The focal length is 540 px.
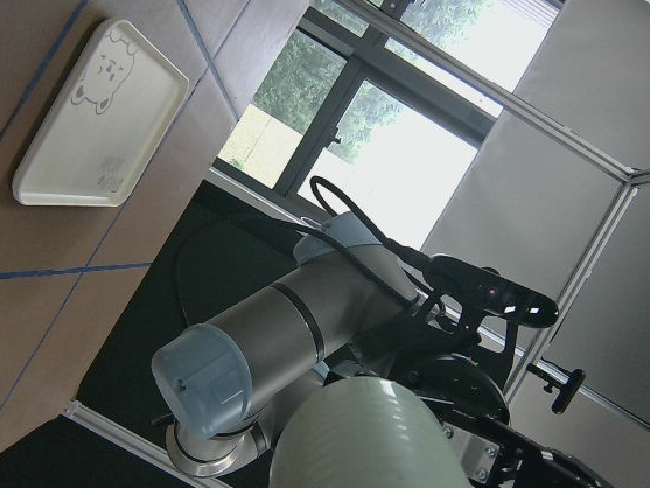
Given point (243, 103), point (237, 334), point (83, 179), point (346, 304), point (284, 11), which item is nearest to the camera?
point (237, 334)

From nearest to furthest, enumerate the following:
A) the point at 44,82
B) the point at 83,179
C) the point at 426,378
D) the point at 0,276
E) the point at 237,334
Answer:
1. the point at 426,378
2. the point at 237,334
3. the point at 44,82
4. the point at 0,276
5. the point at 83,179

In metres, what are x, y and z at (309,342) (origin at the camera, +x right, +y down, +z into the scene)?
(-0.013, 0.084, 0.460)

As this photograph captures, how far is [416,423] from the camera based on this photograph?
0.561ft

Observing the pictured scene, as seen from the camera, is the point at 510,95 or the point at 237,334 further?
the point at 510,95

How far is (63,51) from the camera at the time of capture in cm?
52.0

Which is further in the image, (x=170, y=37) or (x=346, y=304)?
(x=170, y=37)

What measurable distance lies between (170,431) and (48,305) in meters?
0.338

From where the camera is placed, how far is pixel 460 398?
372mm

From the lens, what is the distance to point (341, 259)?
0.492 metres

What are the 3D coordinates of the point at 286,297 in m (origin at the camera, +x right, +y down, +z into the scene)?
(-0.033, 0.046, 0.472)

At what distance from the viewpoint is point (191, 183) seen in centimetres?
123.1

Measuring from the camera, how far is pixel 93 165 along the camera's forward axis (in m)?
0.709

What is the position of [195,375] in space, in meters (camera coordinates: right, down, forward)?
(-0.096, 0.098, 0.405)

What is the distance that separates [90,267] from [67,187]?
0.279m

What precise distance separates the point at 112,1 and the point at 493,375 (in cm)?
50.1

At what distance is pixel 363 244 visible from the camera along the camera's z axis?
1.633 feet

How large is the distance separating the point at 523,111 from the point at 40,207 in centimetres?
110.9

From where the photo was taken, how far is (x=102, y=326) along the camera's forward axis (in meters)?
1.195

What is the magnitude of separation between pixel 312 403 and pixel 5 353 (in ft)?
2.462

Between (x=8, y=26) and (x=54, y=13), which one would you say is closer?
(x=8, y=26)

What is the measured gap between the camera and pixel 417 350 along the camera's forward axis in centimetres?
42.9

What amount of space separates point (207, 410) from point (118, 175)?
20.06 inches
